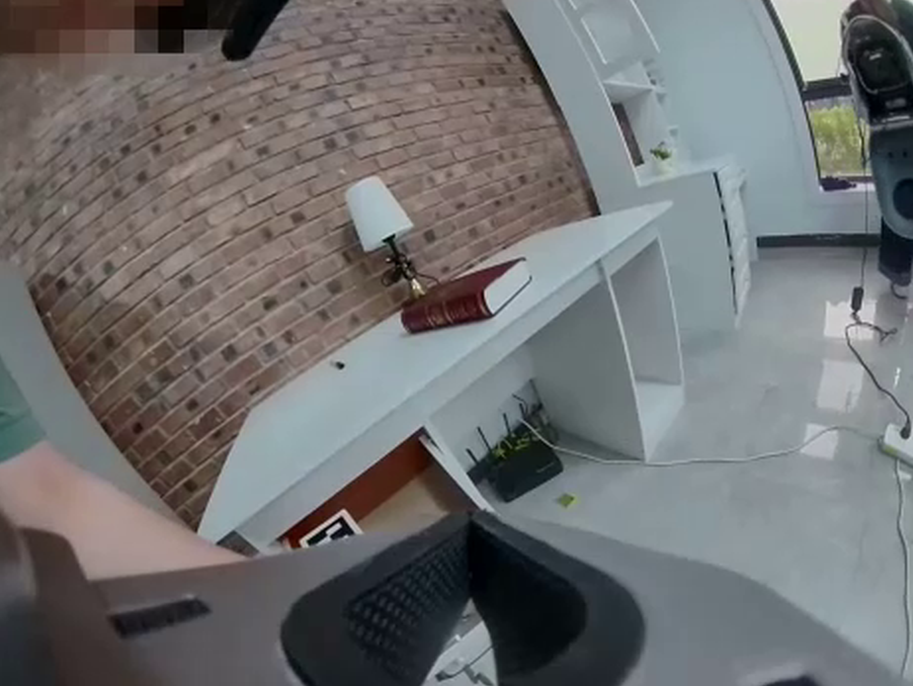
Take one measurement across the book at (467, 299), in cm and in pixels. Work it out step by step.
True size: about 25.7 cm
Endpoints: (402, 321), (531, 278)
Apparent size = sqrt((531 - 402)^2 + (321 - 278)^2) = 136 px
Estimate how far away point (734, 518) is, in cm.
58.9
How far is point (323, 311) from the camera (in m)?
0.833
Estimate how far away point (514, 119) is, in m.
1.088
